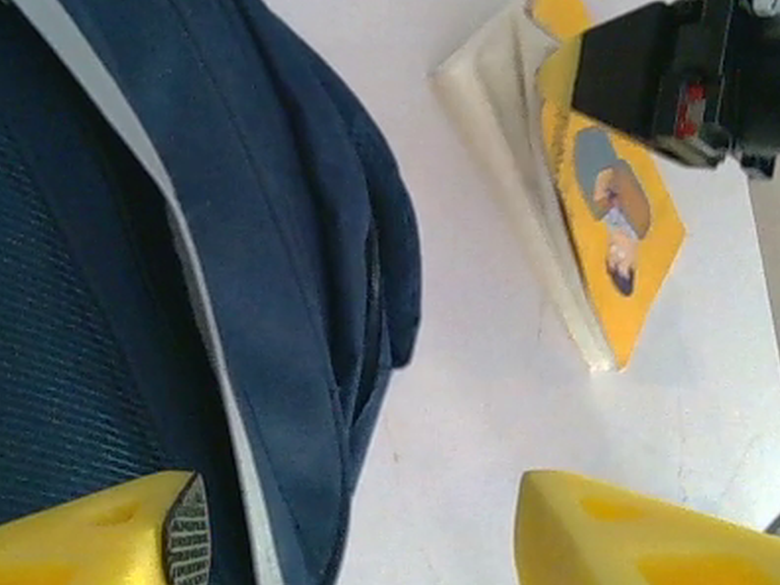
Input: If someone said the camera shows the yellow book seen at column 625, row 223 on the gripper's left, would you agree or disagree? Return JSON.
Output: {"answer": "disagree"}
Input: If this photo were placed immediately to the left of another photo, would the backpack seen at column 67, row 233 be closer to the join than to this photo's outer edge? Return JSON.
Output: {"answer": "no"}
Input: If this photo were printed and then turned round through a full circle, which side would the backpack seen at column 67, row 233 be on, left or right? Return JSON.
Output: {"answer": "left"}
